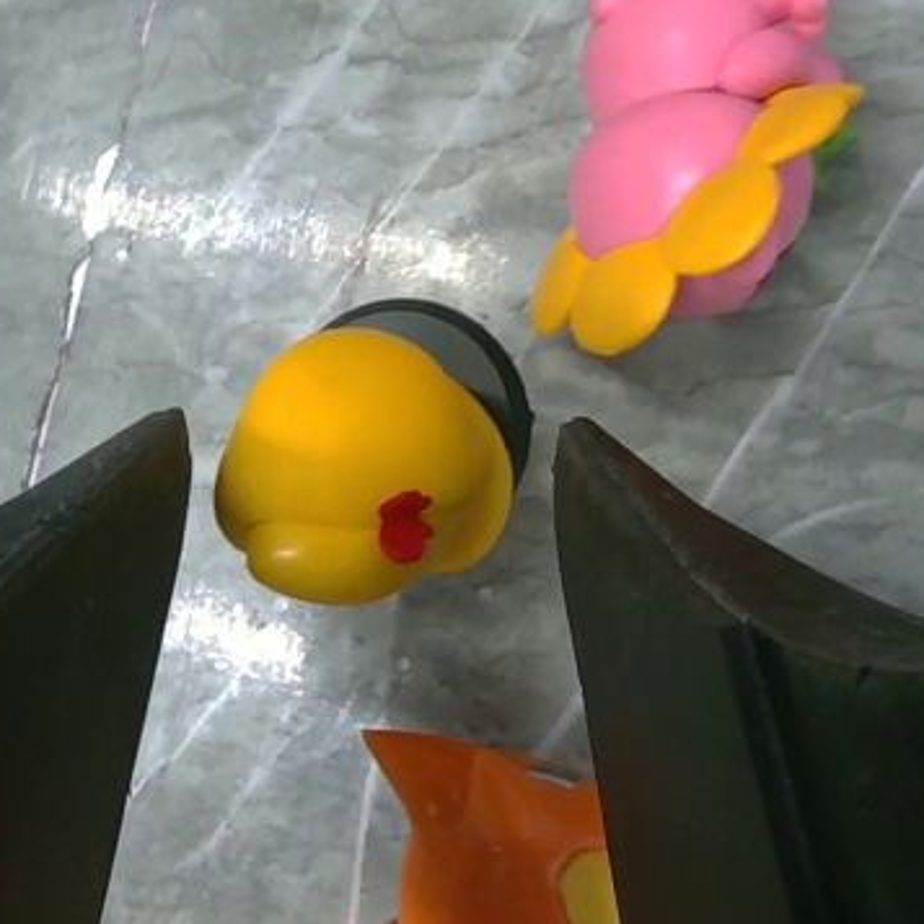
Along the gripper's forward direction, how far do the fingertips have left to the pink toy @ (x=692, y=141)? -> 2.7 cm ahead.
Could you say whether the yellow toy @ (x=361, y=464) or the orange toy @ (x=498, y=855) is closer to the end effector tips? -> The yellow toy.
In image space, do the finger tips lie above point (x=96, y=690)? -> Yes.
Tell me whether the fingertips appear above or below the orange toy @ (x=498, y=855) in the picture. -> In the picture, the fingertips are above the orange toy @ (x=498, y=855).
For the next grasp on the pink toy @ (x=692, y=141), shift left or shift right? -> Right, as far as I can tell.
